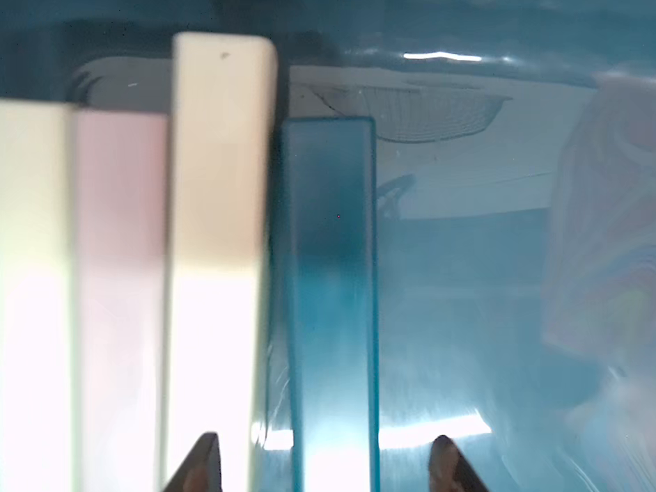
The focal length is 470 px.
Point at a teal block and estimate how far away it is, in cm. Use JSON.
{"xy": [333, 335], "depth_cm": 14.0}
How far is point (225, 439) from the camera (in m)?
0.143
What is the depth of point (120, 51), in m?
0.160
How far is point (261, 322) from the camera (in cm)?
14.1
